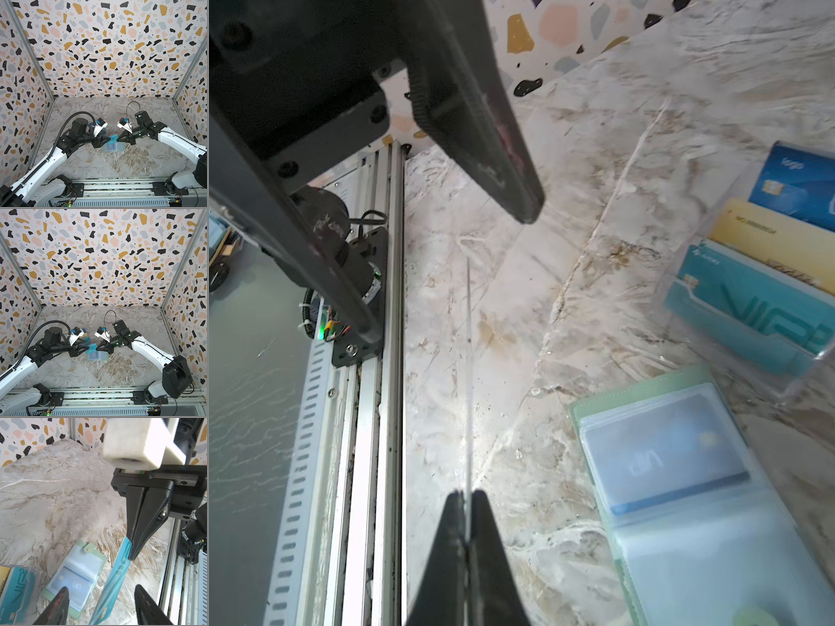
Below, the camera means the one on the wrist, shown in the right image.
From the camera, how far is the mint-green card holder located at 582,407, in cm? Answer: 29 cm.
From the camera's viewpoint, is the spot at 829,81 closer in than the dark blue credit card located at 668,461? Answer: No.
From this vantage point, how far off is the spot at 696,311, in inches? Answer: 12 in.
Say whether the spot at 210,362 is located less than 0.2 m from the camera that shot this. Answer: No.
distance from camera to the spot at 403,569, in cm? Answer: 28 cm.
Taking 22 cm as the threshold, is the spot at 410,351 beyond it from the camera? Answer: Yes.
